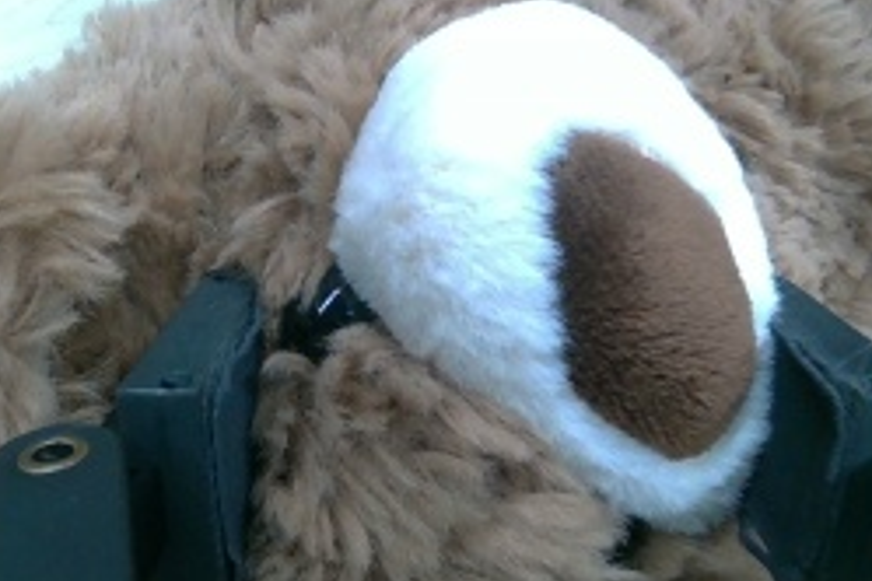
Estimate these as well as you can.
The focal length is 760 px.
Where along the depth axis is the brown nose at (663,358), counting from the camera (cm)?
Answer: Close to 7.9cm.
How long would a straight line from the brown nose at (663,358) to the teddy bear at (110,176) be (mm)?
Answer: Roughly 68mm in a straight line.
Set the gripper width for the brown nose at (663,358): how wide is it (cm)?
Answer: Looks like 2.0cm.
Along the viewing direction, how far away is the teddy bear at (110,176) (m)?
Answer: I'd say 0.092m.
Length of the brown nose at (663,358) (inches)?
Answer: Estimated 1.3in.
